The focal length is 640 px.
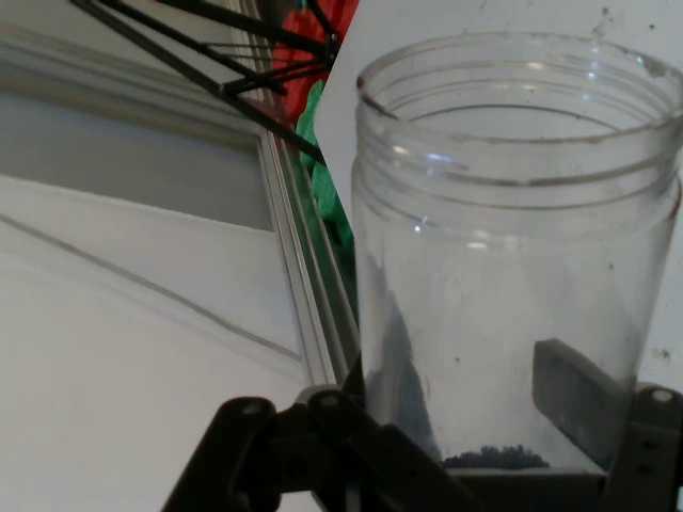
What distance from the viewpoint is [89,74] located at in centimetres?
103.9

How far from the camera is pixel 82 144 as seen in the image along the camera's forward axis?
0.979 meters

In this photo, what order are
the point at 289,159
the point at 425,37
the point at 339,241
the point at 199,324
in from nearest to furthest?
the point at 425,37 < the point at 199,324 < the point at 339,241 < the point at 289,159

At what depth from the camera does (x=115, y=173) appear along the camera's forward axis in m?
0.951

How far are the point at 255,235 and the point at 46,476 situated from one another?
0.472m

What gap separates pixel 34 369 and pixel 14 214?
242 mm

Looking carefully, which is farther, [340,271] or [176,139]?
[176,139]

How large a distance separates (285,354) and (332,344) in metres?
0.092

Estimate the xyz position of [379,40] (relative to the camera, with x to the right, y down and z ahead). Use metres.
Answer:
(0.041, -0.238, 0.712)

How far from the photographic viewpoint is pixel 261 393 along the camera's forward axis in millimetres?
732

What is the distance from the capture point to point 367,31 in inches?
29.39

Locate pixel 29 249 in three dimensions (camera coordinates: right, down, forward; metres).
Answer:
(-0.366, -0.009, 0.763)

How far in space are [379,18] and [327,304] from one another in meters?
0.332

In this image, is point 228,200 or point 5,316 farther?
point 228,200

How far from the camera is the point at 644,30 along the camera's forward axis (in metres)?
0.367

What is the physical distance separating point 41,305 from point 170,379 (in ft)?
0.533

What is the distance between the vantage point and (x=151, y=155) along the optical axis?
1.029 metres

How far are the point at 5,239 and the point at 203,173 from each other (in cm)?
35.3

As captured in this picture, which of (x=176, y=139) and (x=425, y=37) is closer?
(x=425, y=37)

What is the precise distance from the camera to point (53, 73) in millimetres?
1027

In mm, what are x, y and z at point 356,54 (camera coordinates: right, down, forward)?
(18, -239, 765)

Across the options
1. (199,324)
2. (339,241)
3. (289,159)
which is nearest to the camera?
(199,324)

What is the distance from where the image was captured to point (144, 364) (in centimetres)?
70.1
